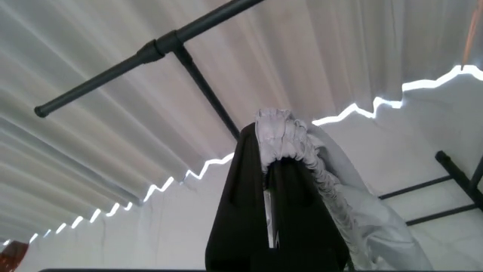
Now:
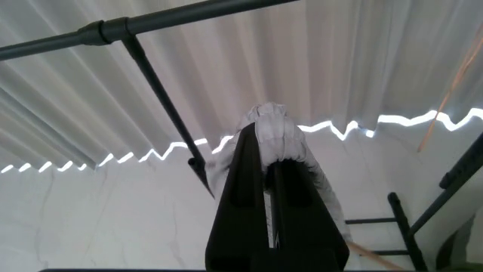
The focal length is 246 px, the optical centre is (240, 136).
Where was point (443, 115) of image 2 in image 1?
[469, 67]
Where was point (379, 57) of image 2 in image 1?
[388, 27]
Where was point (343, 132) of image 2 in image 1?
[371, 111]
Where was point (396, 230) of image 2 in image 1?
[455, 187]
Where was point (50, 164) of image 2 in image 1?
[99, 211]
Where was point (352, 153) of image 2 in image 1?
[386, 127]
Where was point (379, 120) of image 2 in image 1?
[404, 89]
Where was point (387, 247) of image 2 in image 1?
[450, 206]
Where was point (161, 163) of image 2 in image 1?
[200, 183]
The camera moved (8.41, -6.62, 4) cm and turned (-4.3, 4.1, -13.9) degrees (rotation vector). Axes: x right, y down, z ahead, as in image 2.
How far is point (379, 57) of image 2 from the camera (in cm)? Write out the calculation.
Match in image 1: (388, 27)
Lens distortion: small
Corrected for the turn = (388, 27) rotated by (4.3, -4.1, 13.9) degrees = (392, 46)
Shift in x = 392 - 379 = 13 px
Pixels from centre = 392 - 240 = 152 px
Depth = (focal length × move right - pixels from centre × move ahead) / shift = (246 × 8.41 - 152 × 4) / 13 = (2068.86 - 608) / 13 = 1460.86 / 13 = 112.4 cm
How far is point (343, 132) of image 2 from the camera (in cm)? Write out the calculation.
Match in image 1: (371, 111)
Lens distortion: small
Corrected for the turn = (371, 111) rotated by (4.3, -4.1, 13.9) degrees = (354, 123)
Shift in x = 354 - 343 = 11 px
Pixels from centre = 354 - 240 = 114 px
Depth = (focal length × move right - pixels from centre × move ahead) / shift = (246 × 8.41 - 114 × 4) / 11 = (2068.86 - 456) / 11 = 1612.86 / 11 = 146.6 cm
